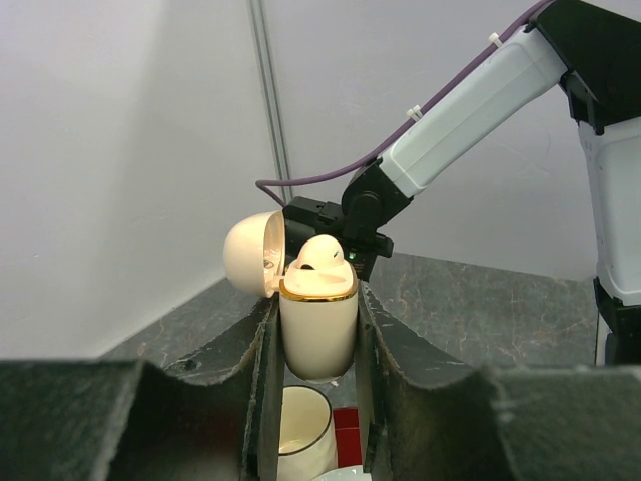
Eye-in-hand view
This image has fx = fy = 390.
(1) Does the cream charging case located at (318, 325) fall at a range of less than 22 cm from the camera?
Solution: Yes.
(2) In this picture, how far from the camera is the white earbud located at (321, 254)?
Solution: Roughly 12.2 cm.
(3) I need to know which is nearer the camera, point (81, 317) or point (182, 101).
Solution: The closer one is point (81, 317).
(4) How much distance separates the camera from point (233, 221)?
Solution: I'd say 93.8 cm.
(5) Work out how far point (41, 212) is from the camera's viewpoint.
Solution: About 60.5 cm from the camera.
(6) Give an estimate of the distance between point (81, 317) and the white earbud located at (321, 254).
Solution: Roughly 70.8 cm.
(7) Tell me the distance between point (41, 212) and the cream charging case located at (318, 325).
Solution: The distance is about 67.3 cm.
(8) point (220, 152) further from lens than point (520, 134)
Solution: Yes.
